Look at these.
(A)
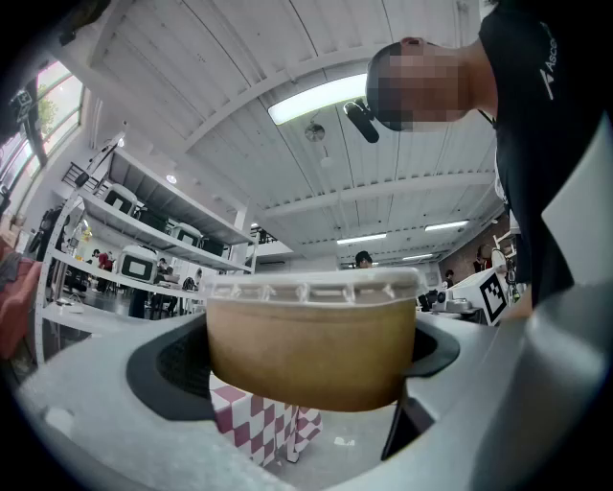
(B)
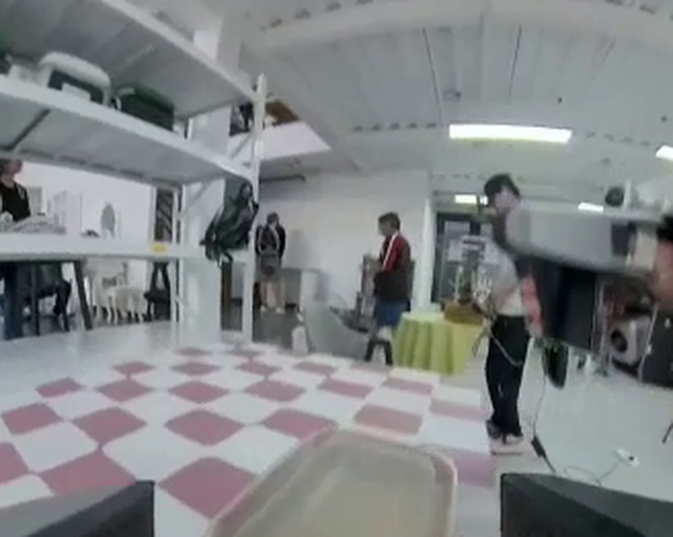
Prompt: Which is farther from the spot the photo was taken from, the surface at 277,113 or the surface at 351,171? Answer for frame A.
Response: The surface at 351,171

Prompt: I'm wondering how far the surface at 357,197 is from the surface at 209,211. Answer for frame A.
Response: 2.36 m

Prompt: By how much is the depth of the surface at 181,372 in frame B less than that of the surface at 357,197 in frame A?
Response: 2.03 m

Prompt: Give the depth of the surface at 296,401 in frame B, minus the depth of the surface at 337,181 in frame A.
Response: -2.03 m

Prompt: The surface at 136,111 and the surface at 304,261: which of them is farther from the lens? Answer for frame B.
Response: The surface at 304,261

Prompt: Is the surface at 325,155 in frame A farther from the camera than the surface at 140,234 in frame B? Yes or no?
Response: No

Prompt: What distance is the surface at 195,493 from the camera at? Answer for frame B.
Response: 0.20 m

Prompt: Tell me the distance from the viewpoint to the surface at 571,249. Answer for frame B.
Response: 0.16 m

